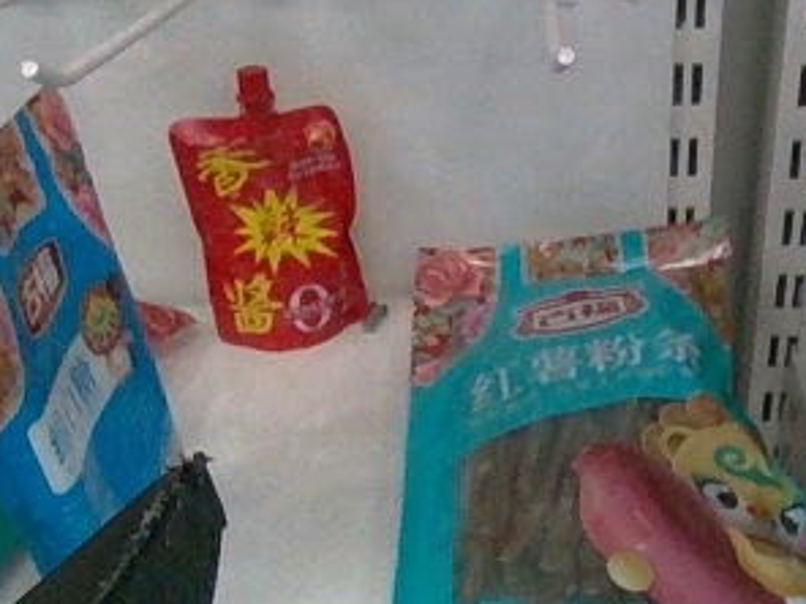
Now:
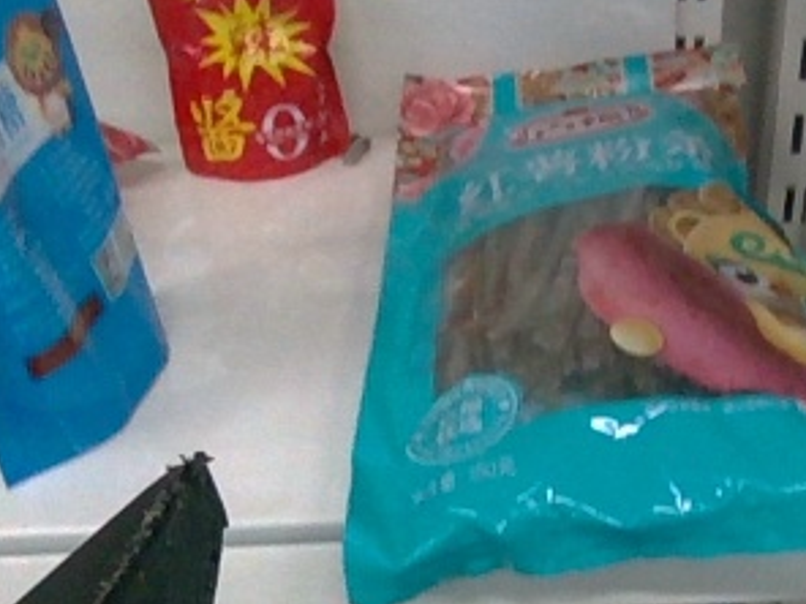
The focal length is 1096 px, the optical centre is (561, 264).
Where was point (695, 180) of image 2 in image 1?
[683, 390]
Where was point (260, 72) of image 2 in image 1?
[287, 257]
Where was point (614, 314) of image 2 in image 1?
[610, 547]
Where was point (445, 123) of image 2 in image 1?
[456, 294]
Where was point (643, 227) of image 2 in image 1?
[637, 445]
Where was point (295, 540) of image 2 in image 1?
out of view
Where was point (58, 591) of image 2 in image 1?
on the gripper
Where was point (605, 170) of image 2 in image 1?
[603, 375]
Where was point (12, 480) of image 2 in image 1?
out of view
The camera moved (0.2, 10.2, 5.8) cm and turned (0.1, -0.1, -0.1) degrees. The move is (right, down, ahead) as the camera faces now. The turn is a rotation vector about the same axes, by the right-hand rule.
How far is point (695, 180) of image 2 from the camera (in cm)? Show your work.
Match in image 1: (683, 390)
Lens distortion: small
With the camera's turn undone = (683, 390) rotated by (-0.1, 0.1, 0.1) degrees = (685, 392)
Shift in y = 392 - 180 = 212 px
Pixels from centre = 392 - 264 = 128 px
Depth = (focal length * move down - pixels from centre * move ahead) / shift = (1096 * 10.2 - 128 * 5.8) / 212 = (11179.2 - 742.4) / 212 = 10436.8 / 212 = 49.2 cm
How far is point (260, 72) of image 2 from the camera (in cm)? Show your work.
Match in image 1: (287, 257)
Lens distortion: small
With the camera's turn undone = (287, 257) rotated by (-0.1, 0.1, 0.1) degrees = (289, 258)
Shift in y = 258 - 72 = 186 px
Pixels from centre = 258 - 264 = -6 px
Depth = (focal length * move down - pixels from centre * move ahead) / shift = (1096 * 10.2 - (-6) * 5.8) / 186 = (11179.2 - (-34.8)) / 186 = 11214 / 186 = 60.3 cm
